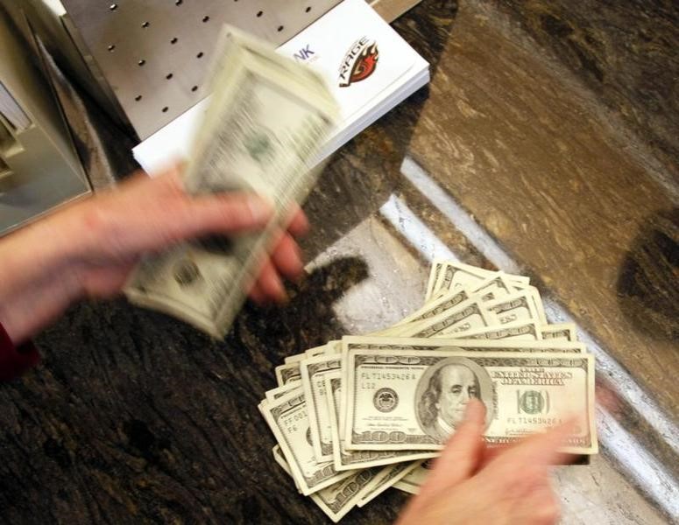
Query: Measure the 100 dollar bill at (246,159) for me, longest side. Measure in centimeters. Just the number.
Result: 15.2
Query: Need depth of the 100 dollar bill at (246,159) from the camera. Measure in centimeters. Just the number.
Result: 64.9
